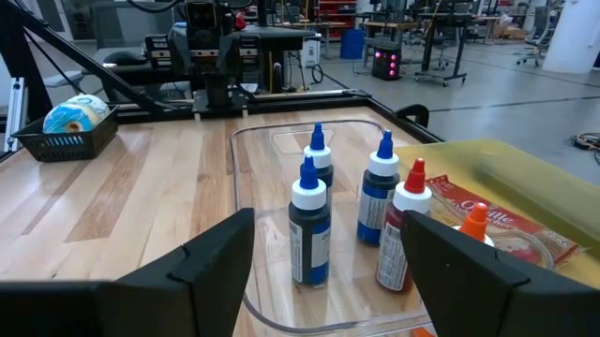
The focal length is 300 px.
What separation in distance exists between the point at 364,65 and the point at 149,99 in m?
5.44

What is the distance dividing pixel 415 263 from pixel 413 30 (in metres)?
5.95

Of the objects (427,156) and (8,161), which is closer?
(427,156)

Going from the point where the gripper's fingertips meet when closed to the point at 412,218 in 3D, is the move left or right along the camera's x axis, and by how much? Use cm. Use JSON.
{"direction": "right", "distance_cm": 2.6}

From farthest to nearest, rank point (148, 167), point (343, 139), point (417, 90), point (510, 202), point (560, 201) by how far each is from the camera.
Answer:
point (417, 90), point (343, 139), point (148, 167), point (510, 202), point (560, 201)

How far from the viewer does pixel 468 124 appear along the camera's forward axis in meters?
3.34

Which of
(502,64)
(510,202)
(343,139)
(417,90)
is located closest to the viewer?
(510,202)

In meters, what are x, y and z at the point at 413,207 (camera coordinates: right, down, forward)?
(0.086, 0.028, 0.232)

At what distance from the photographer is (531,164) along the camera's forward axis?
36.5 centimetres

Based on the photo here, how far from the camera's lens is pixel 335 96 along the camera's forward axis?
836 millimetres

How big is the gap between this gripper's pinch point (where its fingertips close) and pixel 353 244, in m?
0.24

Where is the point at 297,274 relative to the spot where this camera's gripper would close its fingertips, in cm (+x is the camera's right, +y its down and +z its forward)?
(-1.3, 7.6, 16.5)

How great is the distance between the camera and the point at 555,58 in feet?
15.75

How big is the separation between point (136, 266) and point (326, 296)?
0.626ft

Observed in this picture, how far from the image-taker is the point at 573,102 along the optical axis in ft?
13.30

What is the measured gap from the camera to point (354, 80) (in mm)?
4867

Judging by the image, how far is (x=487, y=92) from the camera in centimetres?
446.8

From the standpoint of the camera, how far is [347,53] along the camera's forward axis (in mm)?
5490

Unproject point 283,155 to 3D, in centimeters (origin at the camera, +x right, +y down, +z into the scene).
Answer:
(-3.0, -2.5, 53.0)

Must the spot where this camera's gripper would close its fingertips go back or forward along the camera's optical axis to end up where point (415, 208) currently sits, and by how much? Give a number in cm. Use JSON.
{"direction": "forward", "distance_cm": 12.3}

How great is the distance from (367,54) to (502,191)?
5364 mm

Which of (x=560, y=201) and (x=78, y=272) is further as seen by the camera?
(x=560, y=201)

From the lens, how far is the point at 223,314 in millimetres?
77

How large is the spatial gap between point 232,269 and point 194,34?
518 millimetres

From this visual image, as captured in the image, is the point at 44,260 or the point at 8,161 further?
the point at 8,161

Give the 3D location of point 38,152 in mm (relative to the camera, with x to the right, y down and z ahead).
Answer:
(-413, -29, 475)

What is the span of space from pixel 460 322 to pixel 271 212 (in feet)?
1.05
